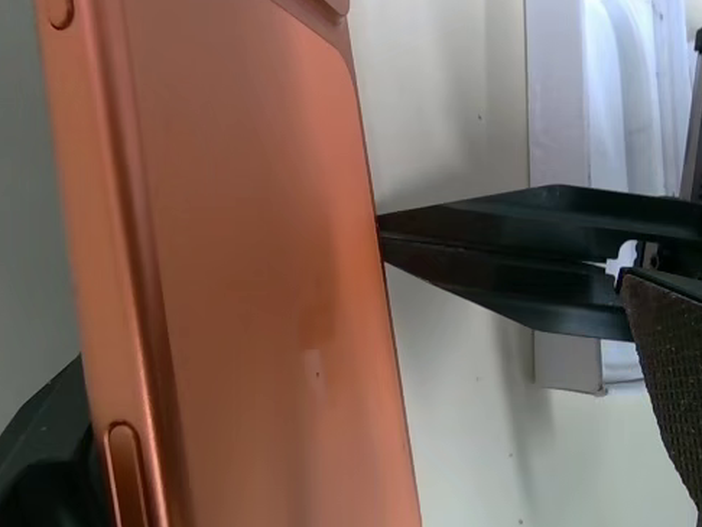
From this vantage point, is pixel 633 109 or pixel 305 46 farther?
pixel 633 109

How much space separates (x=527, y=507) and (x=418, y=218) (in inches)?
4.25

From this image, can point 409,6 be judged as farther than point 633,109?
No

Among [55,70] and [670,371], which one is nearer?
[55,70]

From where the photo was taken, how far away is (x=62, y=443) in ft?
0.21

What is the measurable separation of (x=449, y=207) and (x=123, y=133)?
0.278 ft

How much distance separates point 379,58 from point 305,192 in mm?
68

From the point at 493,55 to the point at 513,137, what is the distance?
2.8 cm

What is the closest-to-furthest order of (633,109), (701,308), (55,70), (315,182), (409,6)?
(55,70)
(701,308)
(315,182)
(409,6)
(633,109)

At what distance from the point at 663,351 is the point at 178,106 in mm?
77

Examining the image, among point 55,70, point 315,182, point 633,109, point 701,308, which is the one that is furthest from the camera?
point 633,109

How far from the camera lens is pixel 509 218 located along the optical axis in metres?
0.13

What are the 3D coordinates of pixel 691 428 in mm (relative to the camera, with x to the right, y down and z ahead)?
(47, 23, 77)

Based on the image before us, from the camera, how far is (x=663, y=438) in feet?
0.28

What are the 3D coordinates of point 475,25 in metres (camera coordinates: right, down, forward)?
(0.041, -0.078, 0.180)

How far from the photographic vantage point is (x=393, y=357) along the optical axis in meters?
0.12

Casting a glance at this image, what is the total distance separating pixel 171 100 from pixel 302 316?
4.1 cm

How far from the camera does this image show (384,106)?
14.8cm

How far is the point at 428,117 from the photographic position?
0.16 meters

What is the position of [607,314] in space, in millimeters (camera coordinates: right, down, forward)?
(61, 12, 133)

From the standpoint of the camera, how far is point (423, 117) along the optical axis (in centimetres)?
15.9

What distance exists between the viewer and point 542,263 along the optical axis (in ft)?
0.43

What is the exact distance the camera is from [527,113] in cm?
19.5
